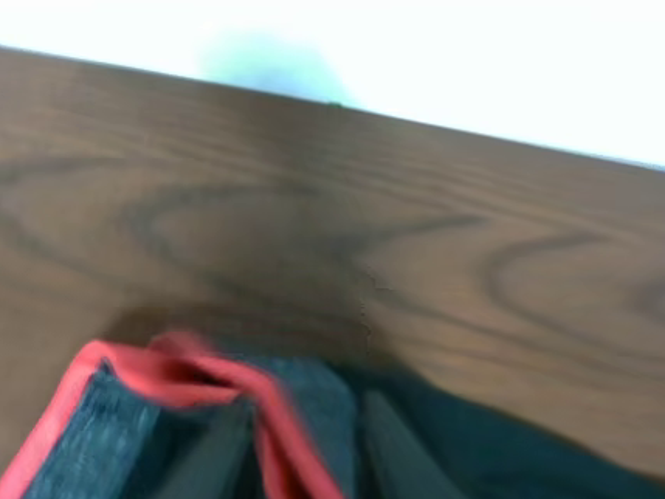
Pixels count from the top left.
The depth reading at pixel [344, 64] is 28 cm.
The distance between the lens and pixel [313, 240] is 28 cm.
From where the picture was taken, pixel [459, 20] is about 25 cm away.
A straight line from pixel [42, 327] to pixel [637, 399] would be 32 cm long.
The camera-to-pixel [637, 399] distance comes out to 30 cm.
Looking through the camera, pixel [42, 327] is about 23 cm away.
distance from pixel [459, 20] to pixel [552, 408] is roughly 21 cm
